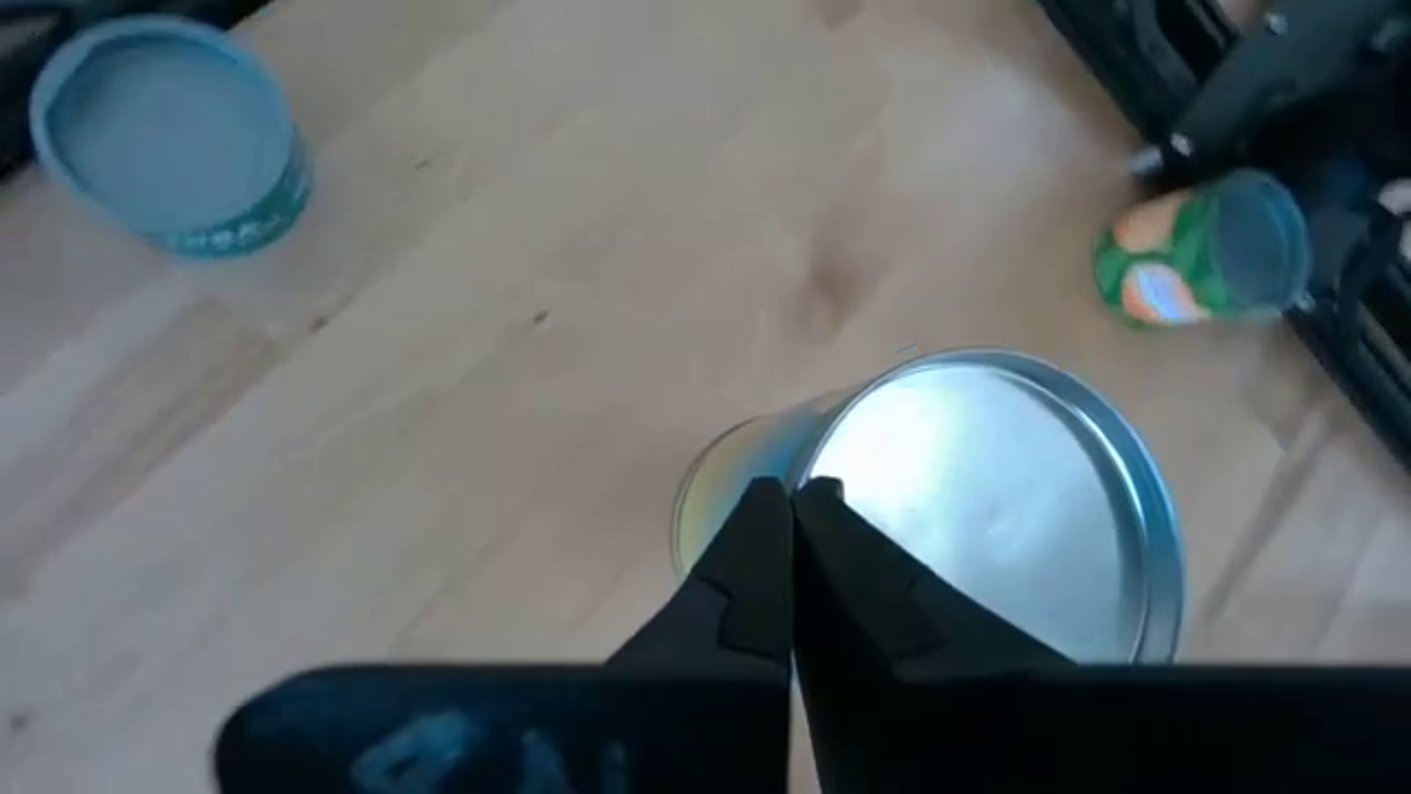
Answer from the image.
In reality, the green can at column 1204, row 248 is 5.9 centimetres wide.
